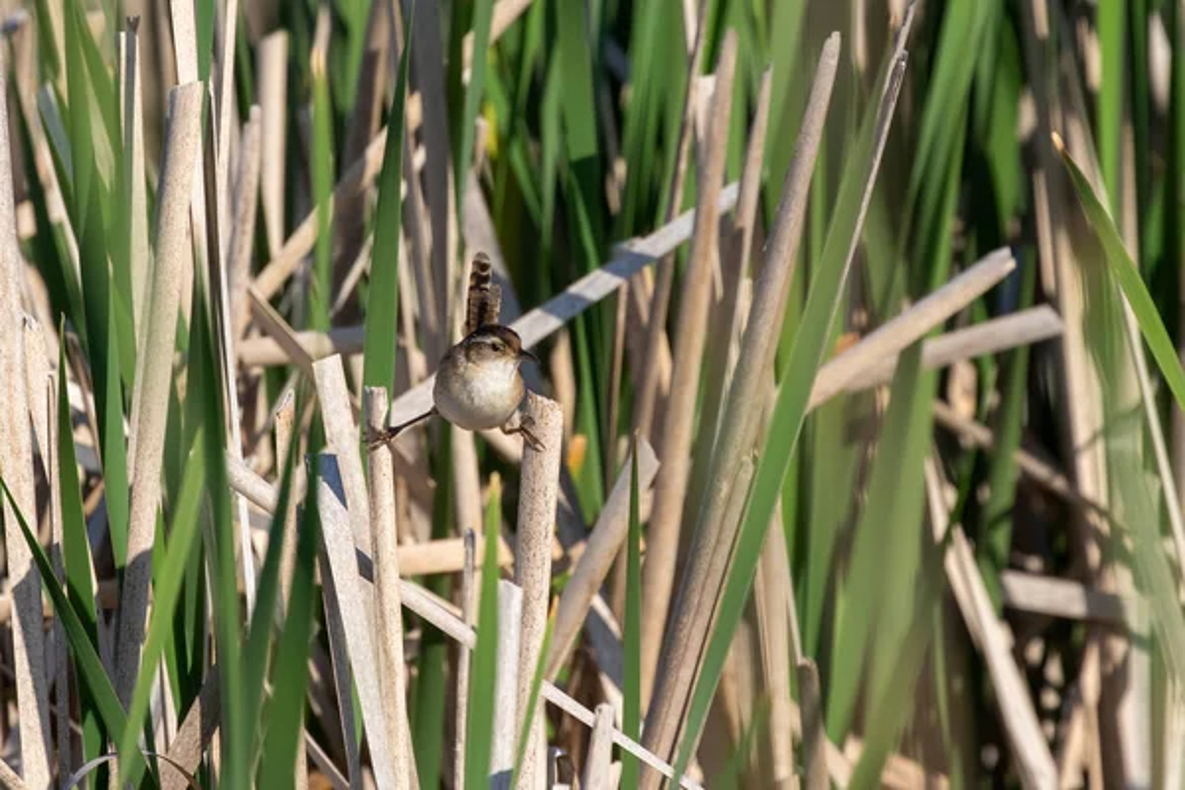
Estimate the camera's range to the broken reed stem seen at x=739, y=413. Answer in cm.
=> 125.4 cm or so.
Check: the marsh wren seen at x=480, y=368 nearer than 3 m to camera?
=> Yep
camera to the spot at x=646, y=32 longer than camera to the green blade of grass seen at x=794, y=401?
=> Yep
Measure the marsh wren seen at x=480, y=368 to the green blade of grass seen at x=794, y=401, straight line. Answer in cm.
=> ~29.4 cm
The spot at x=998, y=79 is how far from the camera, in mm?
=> 1610 mm or so.
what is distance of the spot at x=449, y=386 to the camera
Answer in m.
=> Roughly 1.372 m.
